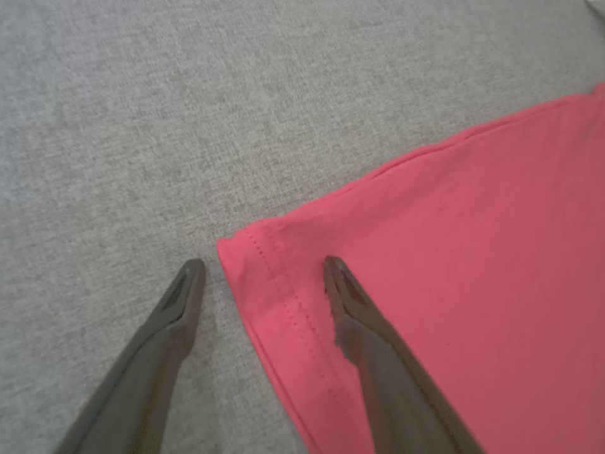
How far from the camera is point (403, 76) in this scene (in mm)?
139

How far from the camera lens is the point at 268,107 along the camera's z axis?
0.372 ft

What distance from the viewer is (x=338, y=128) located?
122 millimetres

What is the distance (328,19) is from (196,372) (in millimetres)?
145

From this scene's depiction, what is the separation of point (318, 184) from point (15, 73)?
106mm

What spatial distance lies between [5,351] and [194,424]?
5.7 centimetres

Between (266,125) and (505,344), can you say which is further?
(505,344)

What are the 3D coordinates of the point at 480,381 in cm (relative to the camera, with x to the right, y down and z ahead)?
(7.0, 6.1, 12.5)

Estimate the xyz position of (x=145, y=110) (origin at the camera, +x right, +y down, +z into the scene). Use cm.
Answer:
(-5.2, -3.9, 9.8)

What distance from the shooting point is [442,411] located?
0.194 ft

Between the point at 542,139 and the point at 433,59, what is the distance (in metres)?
0.071

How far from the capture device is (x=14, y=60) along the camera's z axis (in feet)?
0.284

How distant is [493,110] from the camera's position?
154 millimetres

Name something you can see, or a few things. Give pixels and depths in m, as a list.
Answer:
- red hem (295, 296): 0.103 m

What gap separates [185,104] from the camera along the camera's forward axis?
10.3 centimetres

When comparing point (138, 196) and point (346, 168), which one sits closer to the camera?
point (138, 196)

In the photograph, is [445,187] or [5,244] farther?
[445,187]

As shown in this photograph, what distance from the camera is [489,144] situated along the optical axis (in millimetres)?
151
